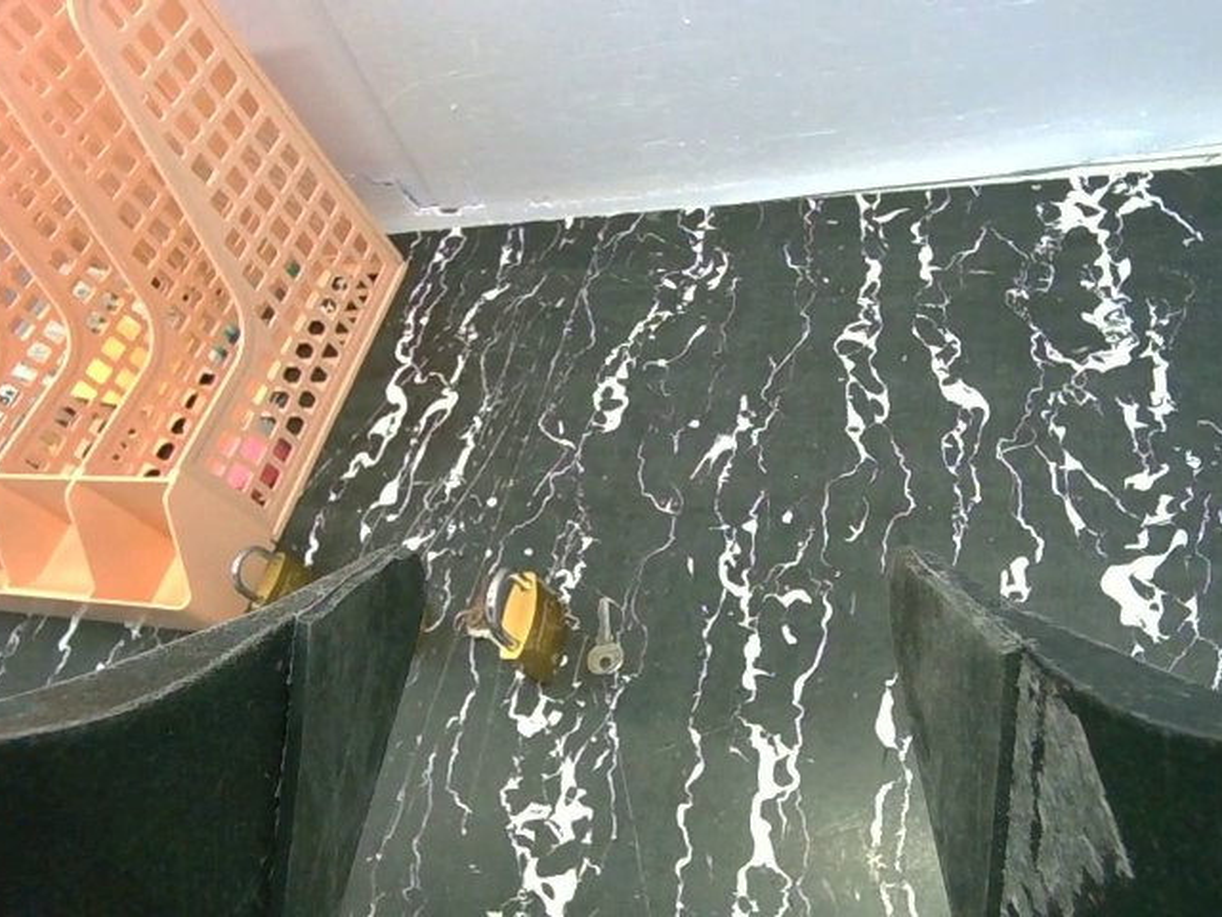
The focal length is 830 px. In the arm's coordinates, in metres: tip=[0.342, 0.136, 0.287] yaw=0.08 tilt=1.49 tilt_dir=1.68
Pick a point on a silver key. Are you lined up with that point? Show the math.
Silver key: pixel (606, 658)
Where the gripper would land if it went straight down: (852, 847)
Gap right in the picture ≈ -0.118 m
Gap up in the picture ≈ 0.101 m
Picture right, in the arm's axes = (cos(yaw), sin(yaw)) = (cos(0.08), sin(0.08)) = (0.997, 0.080)
Picture up, in the arm's axes = (-sin(yaw), cos(yaw)) = (-0.080, 0.997)
Move = gap right × picture right + gap up × picture up = -0.118 × (0.997, 0.080) + 0.101 × (-0.080, 0.997) = (-0.126, 0.091) m
Goal = tip + move = (0.342, 0.136) + (-0.126, 0.091) = (0.216, 0.227) m
Distance to move = √((-0.126)² + 0.091²) = 0.155 m
Lined up (within 0.02 m)? 0.155 ≥ 0.02, so no
